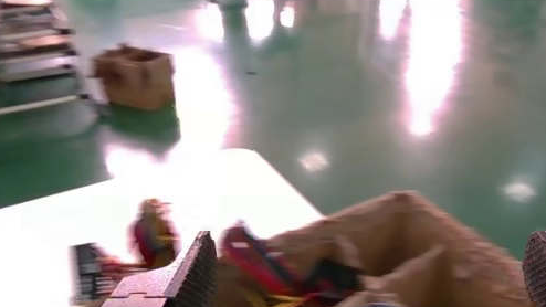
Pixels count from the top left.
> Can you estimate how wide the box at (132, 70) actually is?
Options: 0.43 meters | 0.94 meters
0.43 meters
